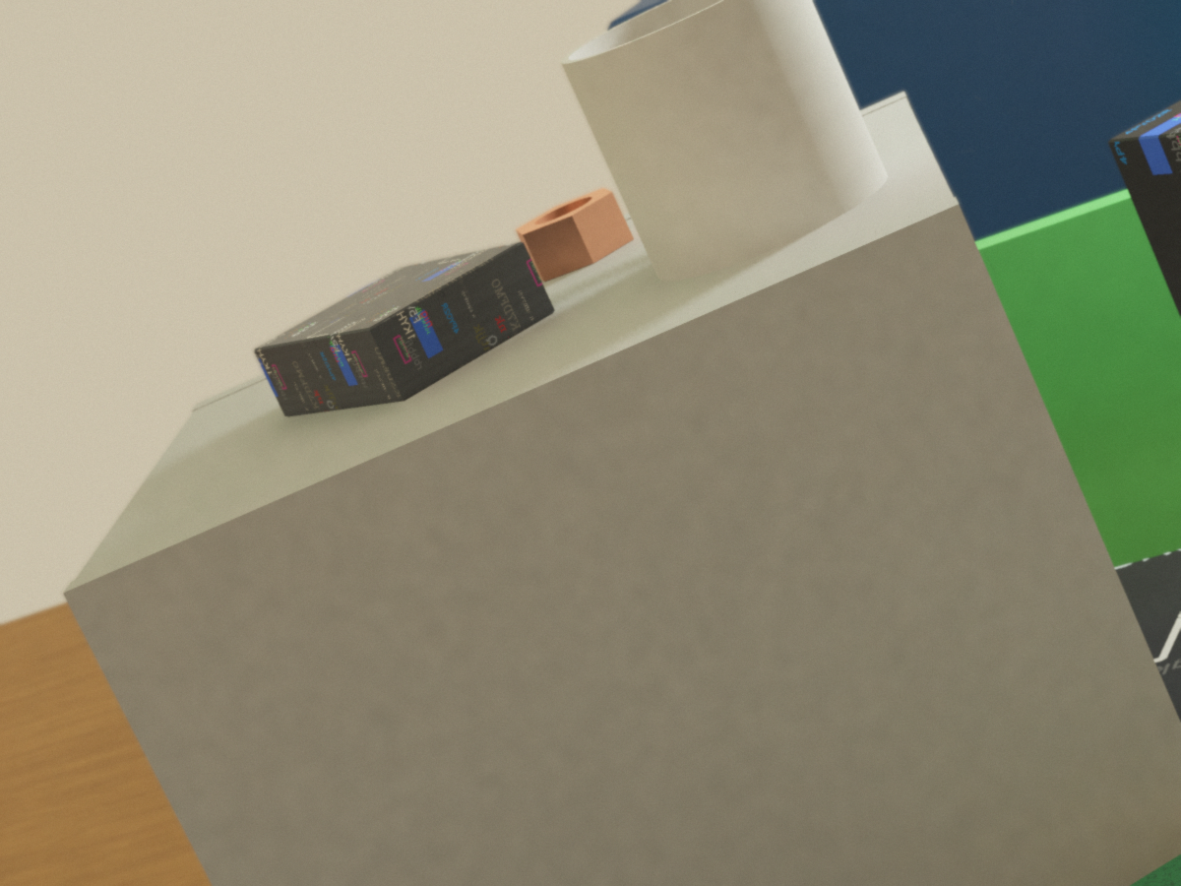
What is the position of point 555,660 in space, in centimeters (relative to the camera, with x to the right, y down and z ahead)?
(-1.1, 7.1, 99.2)

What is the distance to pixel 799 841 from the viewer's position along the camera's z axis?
1004mm

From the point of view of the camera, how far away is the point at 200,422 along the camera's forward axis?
3.953 feet

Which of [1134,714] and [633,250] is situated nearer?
[1134,714]

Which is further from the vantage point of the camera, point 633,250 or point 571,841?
point 633,250

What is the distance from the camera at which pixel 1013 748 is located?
0.993 meters

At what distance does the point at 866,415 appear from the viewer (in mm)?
968

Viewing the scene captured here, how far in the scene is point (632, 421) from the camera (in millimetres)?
971

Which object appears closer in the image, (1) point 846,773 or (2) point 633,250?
(1) point 846,773

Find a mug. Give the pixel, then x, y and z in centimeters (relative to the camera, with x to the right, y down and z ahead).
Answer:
(724,128), at (4.5, -10.5, 100.9)

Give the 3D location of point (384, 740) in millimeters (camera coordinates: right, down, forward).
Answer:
(-68, 99, 1001)

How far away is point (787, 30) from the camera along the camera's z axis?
1.014 meters

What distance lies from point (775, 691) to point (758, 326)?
0.402ft

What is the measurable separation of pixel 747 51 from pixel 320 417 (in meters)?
0.212

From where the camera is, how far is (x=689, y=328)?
3.159 feet

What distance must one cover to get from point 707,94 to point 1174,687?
328 mm

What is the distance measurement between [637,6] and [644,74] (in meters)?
1.384

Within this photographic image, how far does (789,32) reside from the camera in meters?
1.015

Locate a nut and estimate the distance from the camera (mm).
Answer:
(575,233), 1148 mm
